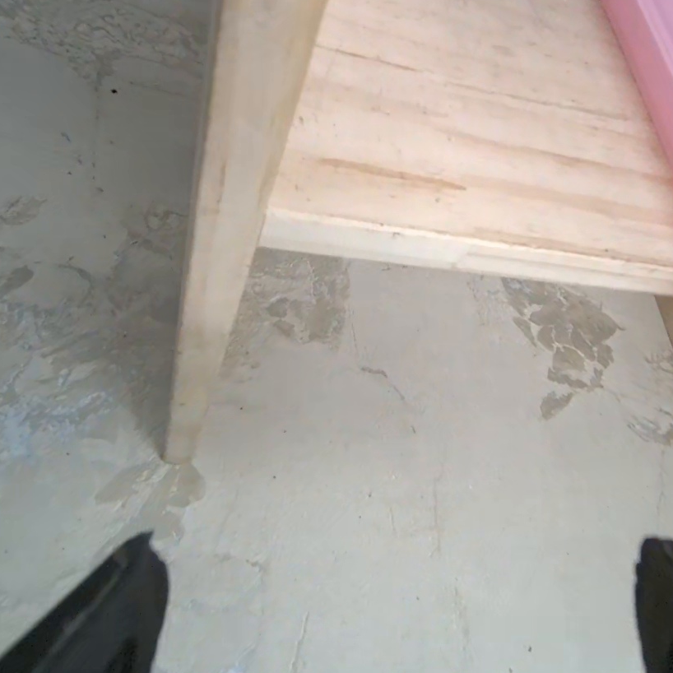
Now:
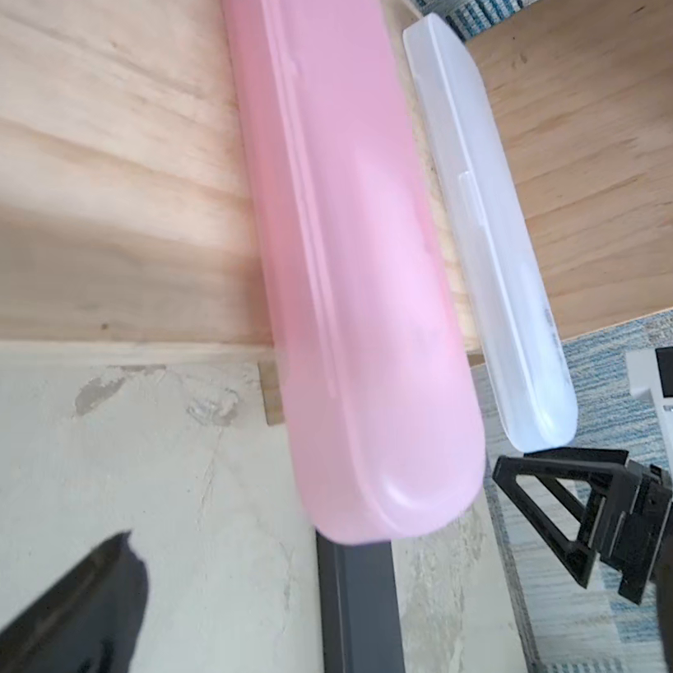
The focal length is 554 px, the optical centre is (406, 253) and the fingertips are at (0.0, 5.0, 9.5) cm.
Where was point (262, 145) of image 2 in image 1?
out of view
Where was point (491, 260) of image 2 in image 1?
out of view
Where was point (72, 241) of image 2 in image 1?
[580, 206]
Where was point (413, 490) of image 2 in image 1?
out of view
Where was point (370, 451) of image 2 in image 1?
out of view
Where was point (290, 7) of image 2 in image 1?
out of view
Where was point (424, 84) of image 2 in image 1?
out of view
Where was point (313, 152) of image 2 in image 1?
out of view
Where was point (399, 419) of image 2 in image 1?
out of view
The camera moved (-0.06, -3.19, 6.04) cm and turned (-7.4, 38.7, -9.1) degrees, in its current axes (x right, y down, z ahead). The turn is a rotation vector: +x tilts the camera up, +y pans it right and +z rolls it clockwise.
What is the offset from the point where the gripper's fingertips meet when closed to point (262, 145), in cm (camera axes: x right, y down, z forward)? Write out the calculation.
Match in image 1: out of view, so can't triangulate
Depth by eye ≈ 13.6 cm
Right of the camera ≈ -3.5 cm
Down from the camera ≈ -2.5 cm
Offset = (right, down, depth) − fingertips = (-3.5, -2.5, 13.6) − (0.0, 5.0, 9.5) = (-3.5, -7.5, 4.1) cm
Would the fingertips close on that exact spot? no
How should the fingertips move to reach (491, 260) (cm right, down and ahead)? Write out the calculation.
Match in image 1: out of view, so can't triangulate
Depth by eye ≈ 25.4 cm
Right of the camera = (x − centre x) × depth ÷ focal length = (491 − 406) × 25.4 ÷ 554 = 3.9 cm
Down from the camera = (y − centre y) × depth ÷ focal length = (260 − 253) × 25.4 ÷ 554 = 0.3 cm
Offset = (right, down, depth) − fingertips = (3.9, 0.3, 25.4) − (0.0, 5.0, 9.5) = (3.9, -4.7, 15.9) cm
Would the fingertips close on that exact spot? no
